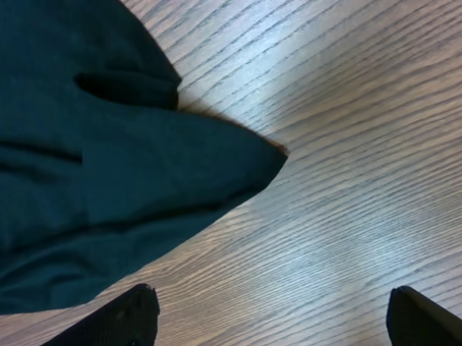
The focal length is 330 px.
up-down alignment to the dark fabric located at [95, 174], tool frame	4.2 cm down
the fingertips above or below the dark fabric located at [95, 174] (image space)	Below
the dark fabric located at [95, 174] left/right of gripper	Left
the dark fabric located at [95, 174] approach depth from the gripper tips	18.9 cm
